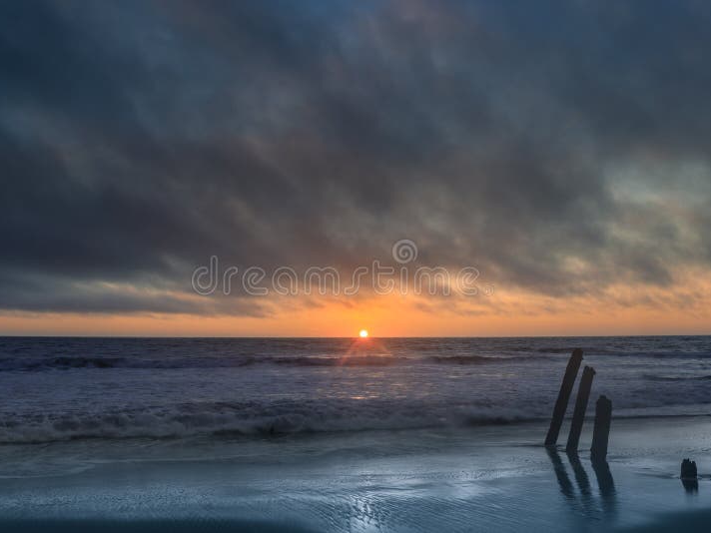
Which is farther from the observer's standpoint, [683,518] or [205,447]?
[205,447]

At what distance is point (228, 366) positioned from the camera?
43428 mm

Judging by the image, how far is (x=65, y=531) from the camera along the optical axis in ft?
21.9

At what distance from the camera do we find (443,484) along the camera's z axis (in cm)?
869

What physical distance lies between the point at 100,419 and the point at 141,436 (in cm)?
177

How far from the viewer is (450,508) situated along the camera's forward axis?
7409mm

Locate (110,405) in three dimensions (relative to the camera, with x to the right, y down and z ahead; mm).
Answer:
(-7959, 4529, 17862)

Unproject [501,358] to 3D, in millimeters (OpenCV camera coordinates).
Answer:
(14409, 9136, 55195)

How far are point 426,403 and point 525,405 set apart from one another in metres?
3.37

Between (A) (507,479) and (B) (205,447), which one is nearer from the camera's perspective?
(A) (507,479)

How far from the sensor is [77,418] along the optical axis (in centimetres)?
1477

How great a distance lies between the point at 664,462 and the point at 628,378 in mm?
23209

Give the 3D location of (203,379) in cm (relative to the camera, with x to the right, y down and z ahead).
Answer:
(-840, 626, 3046)

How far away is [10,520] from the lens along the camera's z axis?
23.0 feet

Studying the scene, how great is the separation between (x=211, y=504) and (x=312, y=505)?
4.63ft

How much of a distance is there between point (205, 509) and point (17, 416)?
1052 cm

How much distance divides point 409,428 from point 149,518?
936cm

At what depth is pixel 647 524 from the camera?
6854 mm

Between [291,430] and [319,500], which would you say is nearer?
[319,500]

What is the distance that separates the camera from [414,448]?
12.2 m

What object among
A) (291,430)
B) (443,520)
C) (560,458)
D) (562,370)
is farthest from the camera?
(562,370)

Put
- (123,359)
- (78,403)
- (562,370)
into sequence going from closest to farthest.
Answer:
1. (78,403)
2. (562,370)
3. (123,359)

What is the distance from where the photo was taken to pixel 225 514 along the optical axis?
23.9 feet
